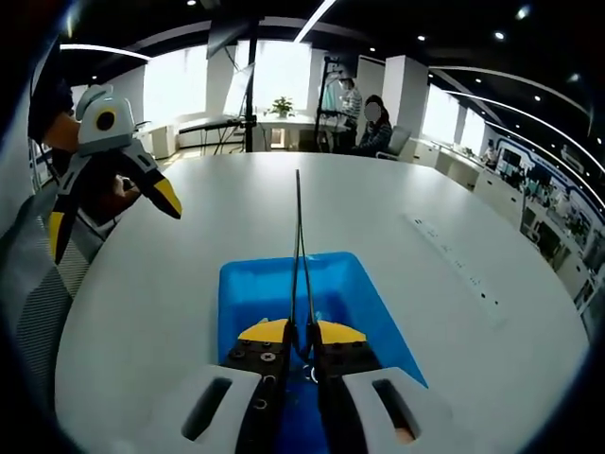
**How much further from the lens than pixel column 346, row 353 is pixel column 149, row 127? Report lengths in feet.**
Roughly 8.4 feet farther from the camera.

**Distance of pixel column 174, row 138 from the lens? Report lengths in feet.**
10.9 feet, roughly.

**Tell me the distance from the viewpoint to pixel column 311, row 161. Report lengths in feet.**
2.0 feet.

